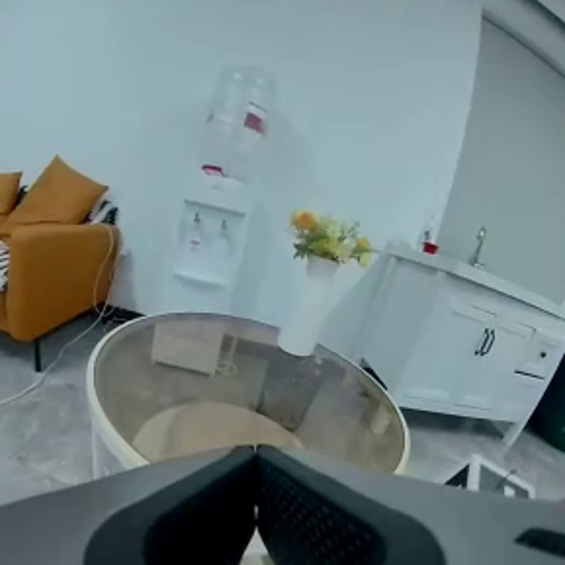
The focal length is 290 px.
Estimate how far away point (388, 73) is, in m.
1.174
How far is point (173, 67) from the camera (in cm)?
119.0
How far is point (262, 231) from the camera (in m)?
1.404
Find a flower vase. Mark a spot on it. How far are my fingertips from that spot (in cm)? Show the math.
Where the fingertips would meet: pixel (270, 432), depth ≈ 11.0 cm
Flower vase: pixel (305, 325), depth ≈ 66.7 cm
Forward = object depth - fingertip depth = 66.7 - 11.0 = 55.7 cm
Right of the fingertips ≈ 12.0 cm
Down from the fingertips ≈ 1.2 cm
Total distance = √(forward² + right² + down²) = √(55.7² + 12.0² + 1.2²) = 57.0 cm
